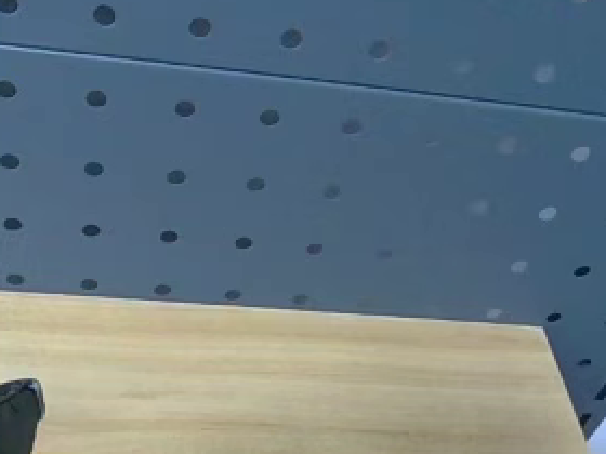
1. What distance separates the spot at pixel [189, 325] from the camera?
A. 267 millimetres
B. 174 millimetres
A
2. Find the depth of the spot at pixel [330, 137].
A. 253 millimetres
B. 1044 millimetres
C. 514 millimetres
A
3. Could you estimate how far the spot at pixel [397, 150] is from the camera?
A. 416 millimetres
B. 258 millimetres
B
4. Tell me if the spot at pixel [85, 234] is beyond 500 millimetres from the camera.
A. Yes
B. No
B
5. what is distance of the spot at pixel [211, 241] to the camera
A. 571 millimetres
B. 135 millimetres
C. 278 millimetres
C
6. Estimate the distance from the camera to the spot at pixel [483, 388].
A. 130 millimetres
B. 270 millimetres
C. 63 millimetres
D. 560 millimetres
B
7. Work out how far the spot at pixel [96, 139] is from the camera's viewpoint.
A. 69 millimetres
B. 131 millimetres
C. 468 millimetres
D. 247 millimetres
D
8. What is the true 3D distance from the spot at pixel [330, 137] to the spot at pixel [96, 139]?
A. 67 millimetres
B. 37 millimetres
C. 123 millimetres
D. 225 millimetres
A
